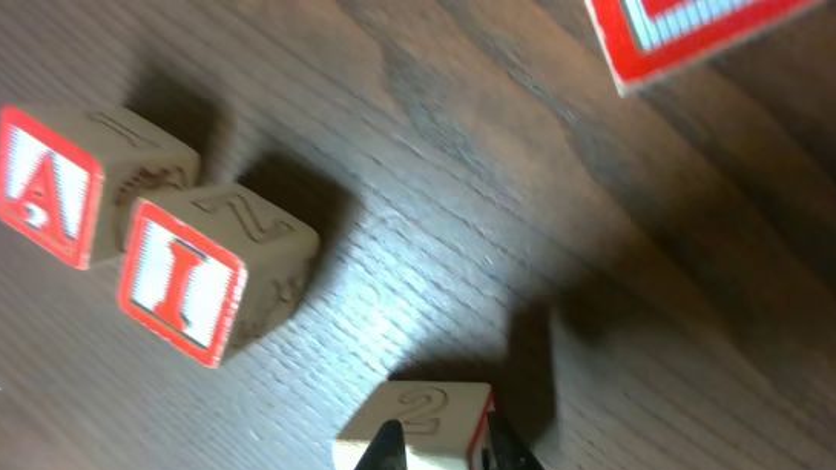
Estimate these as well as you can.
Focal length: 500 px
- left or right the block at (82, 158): left
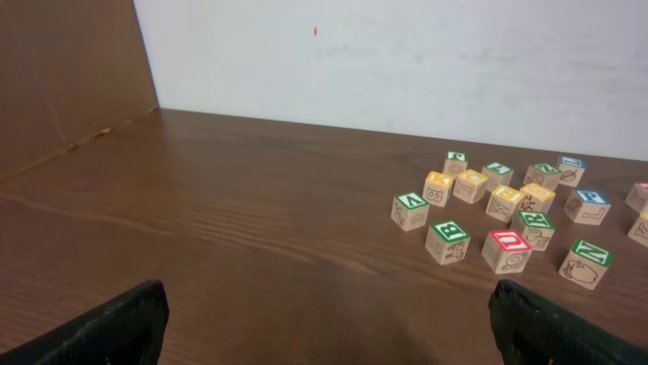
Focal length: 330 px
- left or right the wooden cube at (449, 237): right
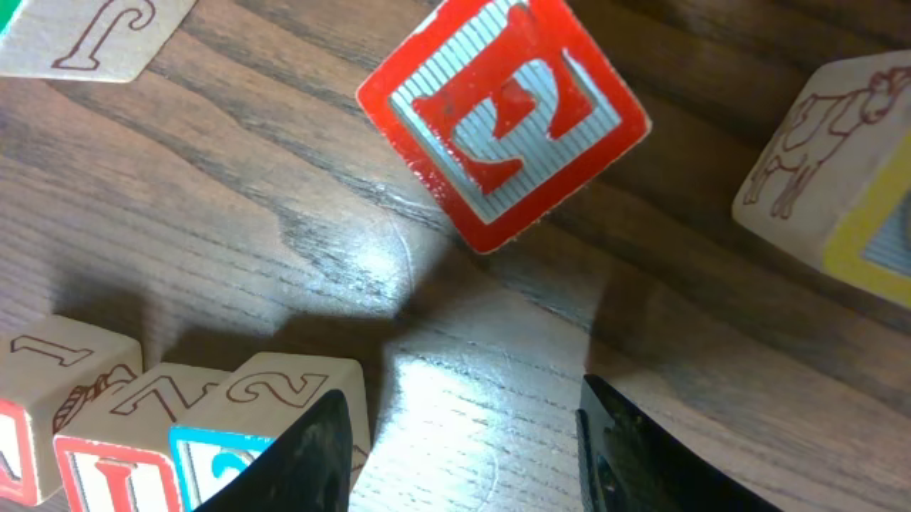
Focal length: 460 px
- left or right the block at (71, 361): left
